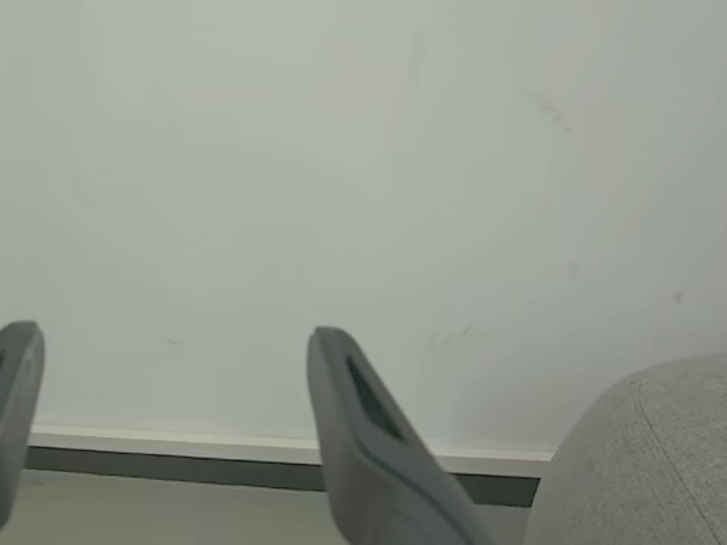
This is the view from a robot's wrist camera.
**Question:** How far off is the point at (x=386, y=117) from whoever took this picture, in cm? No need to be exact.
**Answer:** about 62 cm

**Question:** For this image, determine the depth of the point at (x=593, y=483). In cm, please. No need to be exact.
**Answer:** about 43 cm

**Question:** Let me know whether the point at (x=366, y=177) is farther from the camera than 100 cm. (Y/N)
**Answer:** N

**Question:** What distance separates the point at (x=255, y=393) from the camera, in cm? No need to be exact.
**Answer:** about 75 cm

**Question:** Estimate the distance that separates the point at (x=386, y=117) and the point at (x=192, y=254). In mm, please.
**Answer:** about 230 mm

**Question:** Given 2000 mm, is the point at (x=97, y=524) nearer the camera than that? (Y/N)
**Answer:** Y

